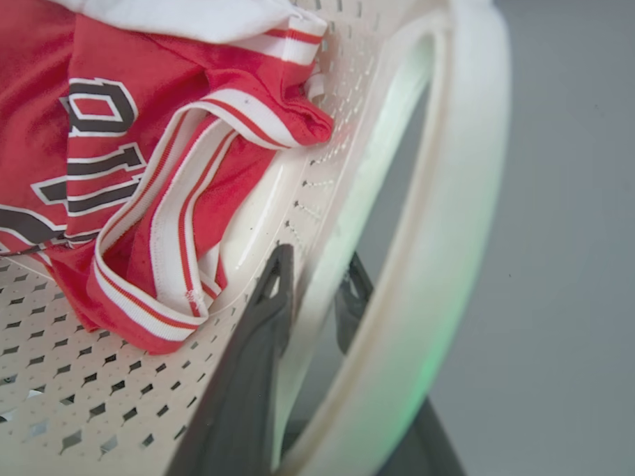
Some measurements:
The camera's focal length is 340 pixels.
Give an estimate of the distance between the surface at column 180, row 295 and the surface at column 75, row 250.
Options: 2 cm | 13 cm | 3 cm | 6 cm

6 cm

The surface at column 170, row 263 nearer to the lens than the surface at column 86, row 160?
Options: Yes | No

No

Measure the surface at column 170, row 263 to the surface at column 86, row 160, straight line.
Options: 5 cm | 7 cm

7 cm

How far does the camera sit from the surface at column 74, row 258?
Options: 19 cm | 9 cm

19 cm

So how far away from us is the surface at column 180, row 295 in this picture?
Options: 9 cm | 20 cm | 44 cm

20 cm

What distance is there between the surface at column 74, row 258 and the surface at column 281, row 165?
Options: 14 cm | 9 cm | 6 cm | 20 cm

14 cm

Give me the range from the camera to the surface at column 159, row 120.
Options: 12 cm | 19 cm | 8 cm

19 cm

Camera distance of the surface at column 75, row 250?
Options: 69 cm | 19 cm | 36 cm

19 cm

